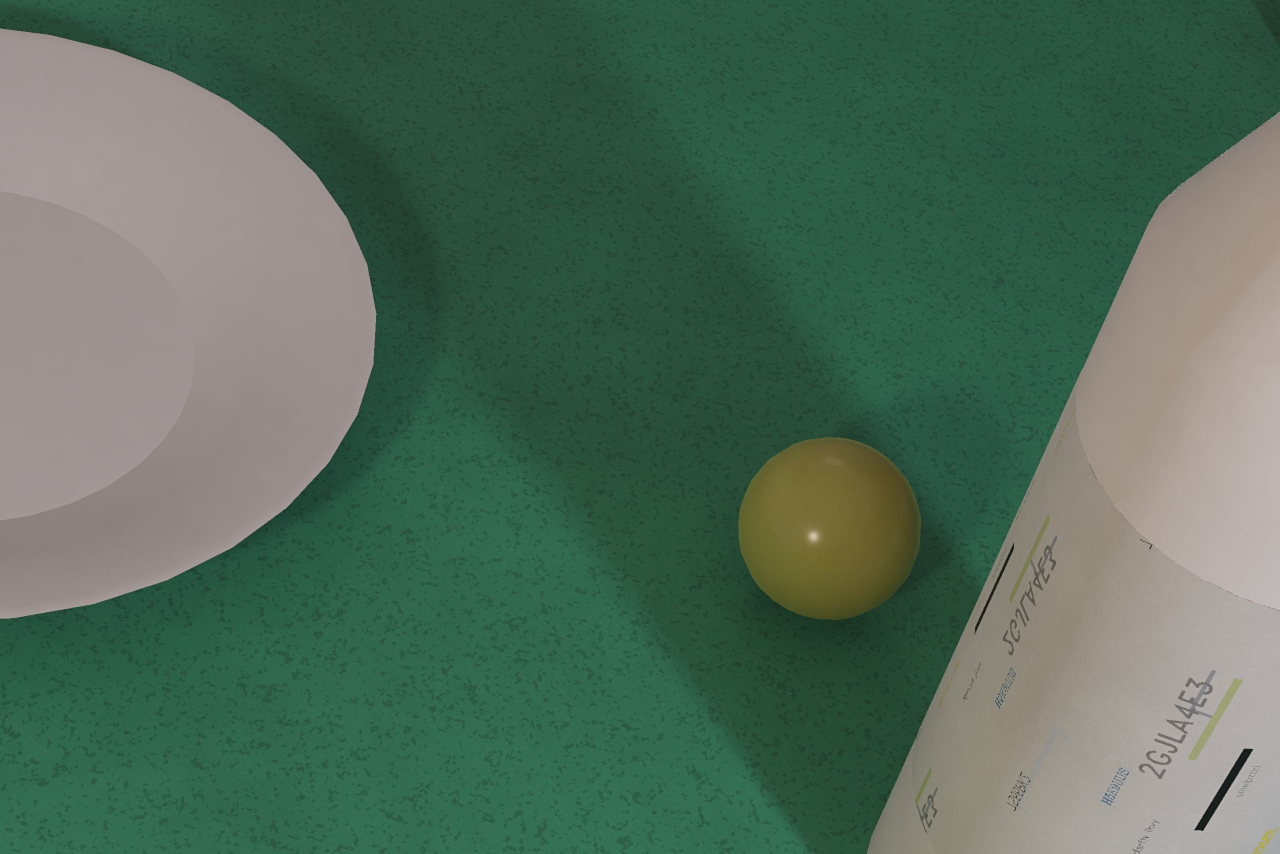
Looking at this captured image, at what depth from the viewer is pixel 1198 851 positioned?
18.97 inches

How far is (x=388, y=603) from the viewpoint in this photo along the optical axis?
588mm

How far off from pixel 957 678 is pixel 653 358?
0.579 ft

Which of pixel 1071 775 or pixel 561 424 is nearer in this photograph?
pixel 1071 775

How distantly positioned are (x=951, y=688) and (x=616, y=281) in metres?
0.201

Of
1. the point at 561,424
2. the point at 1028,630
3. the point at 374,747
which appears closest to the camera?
the point at 1028,630

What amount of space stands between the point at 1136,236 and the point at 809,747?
0.220m

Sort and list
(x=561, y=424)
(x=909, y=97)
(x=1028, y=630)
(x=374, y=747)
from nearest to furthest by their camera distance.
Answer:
(x=1028, y=630)
(x=374, y=747)
(x=561, y=424)
(x=909, y=97)

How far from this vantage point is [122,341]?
0.622m

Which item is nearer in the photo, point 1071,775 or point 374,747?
point 1071,775

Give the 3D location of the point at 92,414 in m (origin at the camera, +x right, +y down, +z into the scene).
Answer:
(-0.129, -0.003, 0.604)

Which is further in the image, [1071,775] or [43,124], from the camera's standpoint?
[43,124]

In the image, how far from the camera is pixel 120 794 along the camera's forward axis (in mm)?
539

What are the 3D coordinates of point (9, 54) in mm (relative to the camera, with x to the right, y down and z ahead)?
(-163, -96, 661)

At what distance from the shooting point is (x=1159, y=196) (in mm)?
744

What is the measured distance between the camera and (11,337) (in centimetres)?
61.6

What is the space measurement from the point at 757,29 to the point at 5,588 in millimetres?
314

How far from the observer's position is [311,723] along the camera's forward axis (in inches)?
22.08

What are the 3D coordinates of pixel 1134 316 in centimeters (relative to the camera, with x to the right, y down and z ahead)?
(8.3, -1.9, 42.9)

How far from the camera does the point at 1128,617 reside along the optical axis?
447 mm

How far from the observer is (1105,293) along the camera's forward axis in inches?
27.95

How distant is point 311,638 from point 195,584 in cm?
3.0

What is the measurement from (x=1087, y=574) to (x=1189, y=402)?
4.7 centimetres
